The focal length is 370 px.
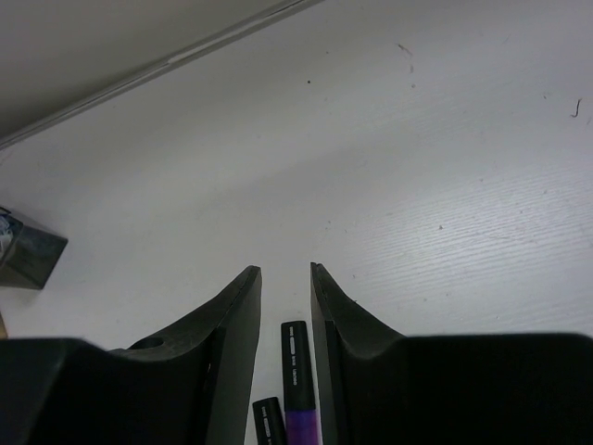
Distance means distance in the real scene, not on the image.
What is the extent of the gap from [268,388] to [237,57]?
39.5cm

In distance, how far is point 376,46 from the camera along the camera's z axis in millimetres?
400

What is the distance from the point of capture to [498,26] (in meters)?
0.357

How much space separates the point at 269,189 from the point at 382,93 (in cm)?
15.5

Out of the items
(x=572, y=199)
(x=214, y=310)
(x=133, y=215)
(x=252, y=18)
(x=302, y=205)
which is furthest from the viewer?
(x=252, y=18)

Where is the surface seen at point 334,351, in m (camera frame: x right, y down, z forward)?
(0.007, 0.023, 0.067)

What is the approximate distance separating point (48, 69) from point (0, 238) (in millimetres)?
277

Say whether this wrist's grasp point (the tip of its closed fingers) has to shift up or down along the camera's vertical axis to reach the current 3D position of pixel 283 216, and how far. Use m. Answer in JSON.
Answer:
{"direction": "up", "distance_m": 0.028}

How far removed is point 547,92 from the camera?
1.053ft

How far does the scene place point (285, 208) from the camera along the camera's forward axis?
0.376 m

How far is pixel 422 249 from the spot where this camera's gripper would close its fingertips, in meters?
0.201

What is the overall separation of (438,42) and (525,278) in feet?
0.823

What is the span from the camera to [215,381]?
0.069m

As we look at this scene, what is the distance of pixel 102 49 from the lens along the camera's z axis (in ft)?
1.734

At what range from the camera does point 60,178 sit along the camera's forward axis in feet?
1.706

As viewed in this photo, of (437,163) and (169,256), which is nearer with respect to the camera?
(437,163)

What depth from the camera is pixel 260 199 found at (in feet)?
1.277

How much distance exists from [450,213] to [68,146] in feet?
1.750

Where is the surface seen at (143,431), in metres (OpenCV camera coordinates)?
(-0.020, 0.027, 0.047)

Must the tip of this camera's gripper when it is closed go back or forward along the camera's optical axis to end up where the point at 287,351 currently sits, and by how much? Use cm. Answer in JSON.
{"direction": "forward", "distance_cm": 16.5}

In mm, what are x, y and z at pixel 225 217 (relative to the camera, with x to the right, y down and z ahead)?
(-79, -8, 398)

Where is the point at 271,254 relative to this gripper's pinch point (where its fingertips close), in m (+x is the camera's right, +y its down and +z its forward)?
(-0.021, 0.010, 0.215)

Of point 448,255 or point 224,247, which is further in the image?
point 224,247

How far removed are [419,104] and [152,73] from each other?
1.258 feet

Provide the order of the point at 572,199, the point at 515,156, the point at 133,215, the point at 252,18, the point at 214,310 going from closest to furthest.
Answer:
the point at 214,310 → the point at 572,199 → the point at 515,156 → the point at 133,215 → the point at 252,18

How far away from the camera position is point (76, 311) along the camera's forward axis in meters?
0.430

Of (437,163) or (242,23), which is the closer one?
(437,163)
